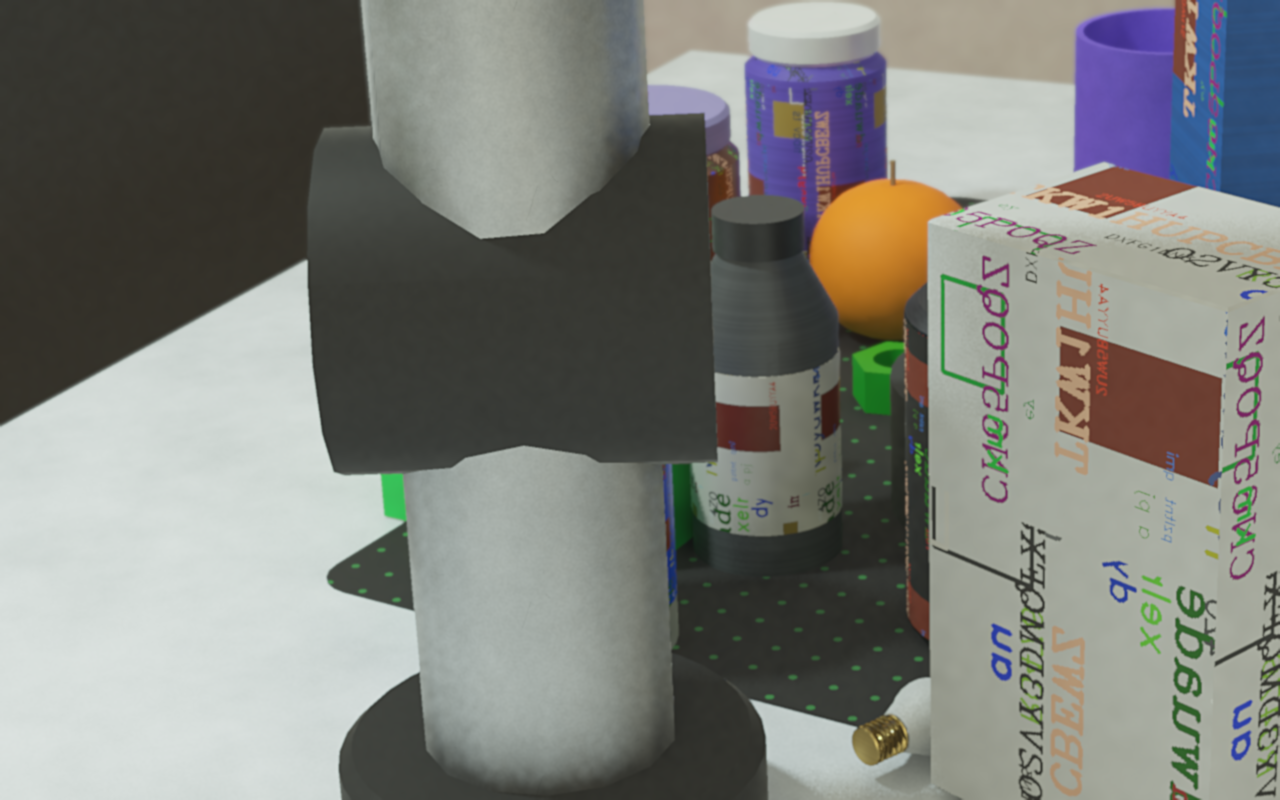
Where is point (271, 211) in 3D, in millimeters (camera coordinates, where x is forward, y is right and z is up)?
(1411, -194, 99)

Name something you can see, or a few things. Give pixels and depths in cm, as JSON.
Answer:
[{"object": "jar", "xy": [815, 104], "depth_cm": 111.8}]

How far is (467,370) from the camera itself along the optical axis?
63.9 centimetres

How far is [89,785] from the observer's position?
77.9 centimetres

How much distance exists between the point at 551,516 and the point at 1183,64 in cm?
25.7

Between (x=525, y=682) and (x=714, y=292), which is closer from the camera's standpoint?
(x=525, y=682)

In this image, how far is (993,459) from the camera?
699mm

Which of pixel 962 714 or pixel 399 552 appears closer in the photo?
pixel 962 714

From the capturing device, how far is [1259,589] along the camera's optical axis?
66.1 cm

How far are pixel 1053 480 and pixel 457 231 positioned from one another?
0.549 ft

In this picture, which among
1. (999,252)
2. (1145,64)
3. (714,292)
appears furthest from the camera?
(1145,64)

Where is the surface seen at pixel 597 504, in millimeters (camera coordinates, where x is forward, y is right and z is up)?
(668, -11, -26)

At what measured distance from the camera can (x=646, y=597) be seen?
2.260ft

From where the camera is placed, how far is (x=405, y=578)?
897 millimetres

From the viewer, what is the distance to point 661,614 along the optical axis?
699 millimetres

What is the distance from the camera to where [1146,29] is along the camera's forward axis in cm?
111.5

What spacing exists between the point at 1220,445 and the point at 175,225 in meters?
0.80

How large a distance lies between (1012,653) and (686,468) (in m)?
0.21
